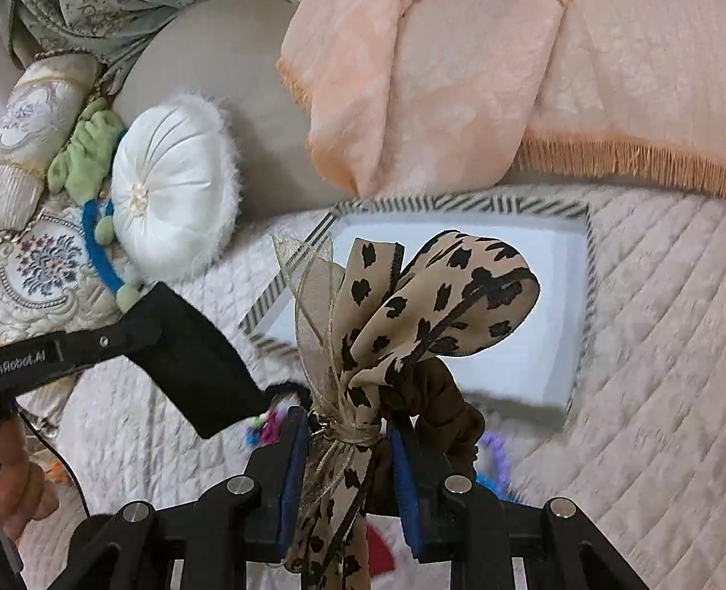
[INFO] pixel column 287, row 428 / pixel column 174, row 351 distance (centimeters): 13
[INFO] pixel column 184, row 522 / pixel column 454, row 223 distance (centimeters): 39
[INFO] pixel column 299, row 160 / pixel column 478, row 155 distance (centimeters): 32
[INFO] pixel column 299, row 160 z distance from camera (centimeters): 59
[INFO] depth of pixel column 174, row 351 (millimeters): 188
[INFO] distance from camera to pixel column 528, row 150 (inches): 15
